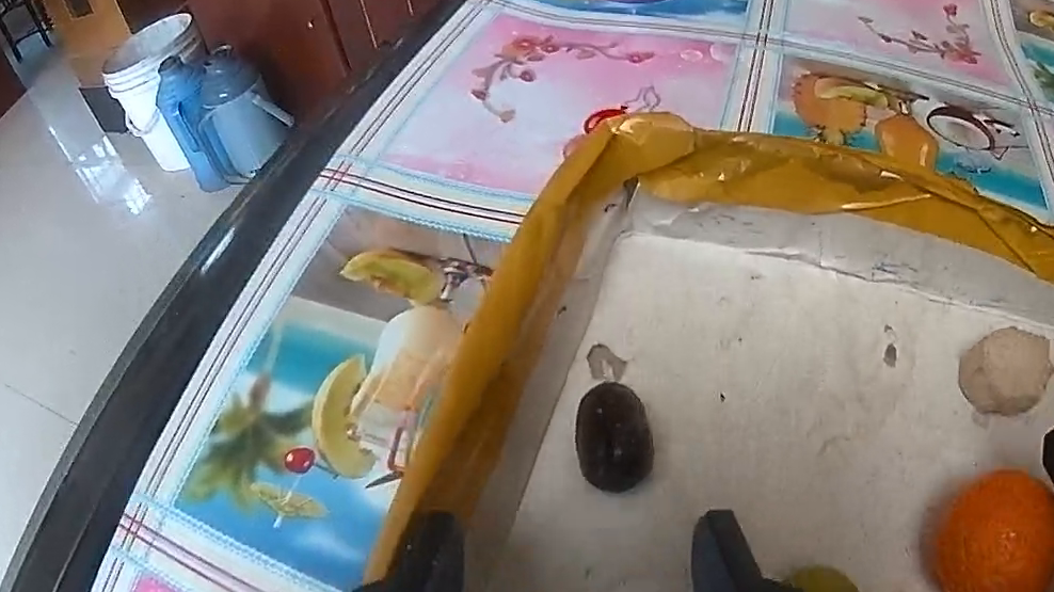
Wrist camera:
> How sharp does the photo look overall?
It looks somewhat soft, with fine details slightly smeared.
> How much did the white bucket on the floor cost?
Can't tell from the photo
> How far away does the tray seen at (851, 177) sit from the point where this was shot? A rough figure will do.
17cm
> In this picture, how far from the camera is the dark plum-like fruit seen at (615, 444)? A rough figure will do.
15cm
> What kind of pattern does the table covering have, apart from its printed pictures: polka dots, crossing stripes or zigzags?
Crossing stripes
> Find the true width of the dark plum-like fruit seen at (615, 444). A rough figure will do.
2cm
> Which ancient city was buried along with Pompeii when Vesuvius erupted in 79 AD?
Herculaneum
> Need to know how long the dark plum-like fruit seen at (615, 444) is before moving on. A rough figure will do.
3cm
